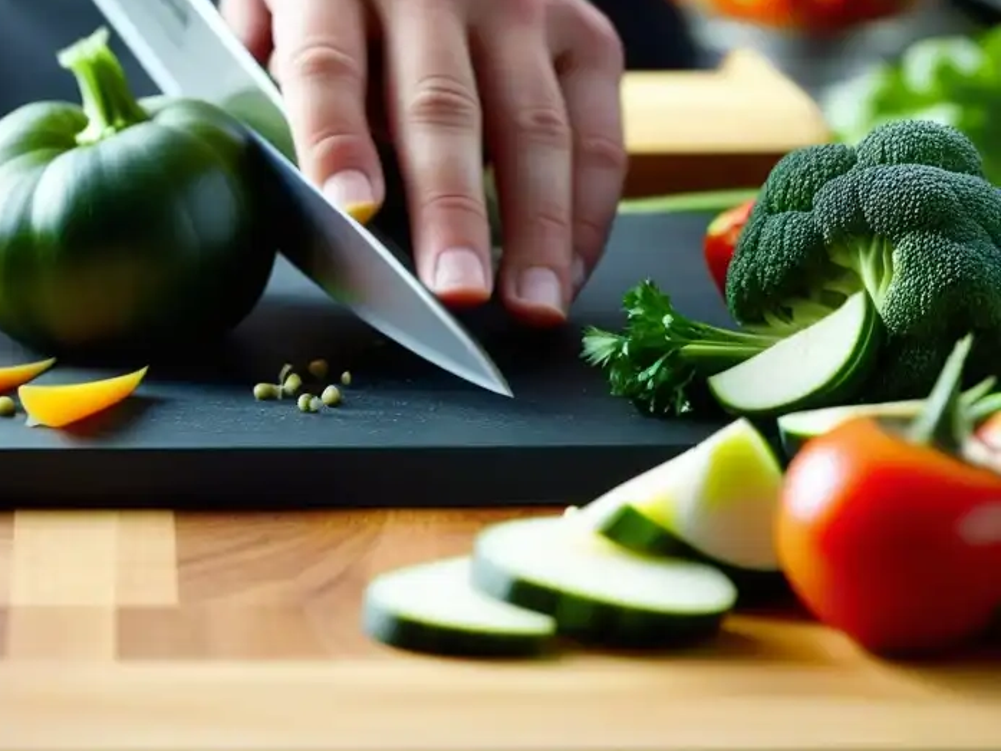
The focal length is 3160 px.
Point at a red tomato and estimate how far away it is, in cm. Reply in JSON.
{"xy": [725, 240], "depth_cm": 89.4}
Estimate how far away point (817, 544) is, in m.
0.707
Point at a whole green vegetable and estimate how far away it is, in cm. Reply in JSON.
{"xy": [114, 218], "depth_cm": 84.2}
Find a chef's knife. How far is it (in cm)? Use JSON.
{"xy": [239, 89], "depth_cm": 90.7}
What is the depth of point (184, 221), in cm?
84.6
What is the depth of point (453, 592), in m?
0.728
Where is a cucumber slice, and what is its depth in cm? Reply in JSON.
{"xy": [599, 585], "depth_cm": 71.9}
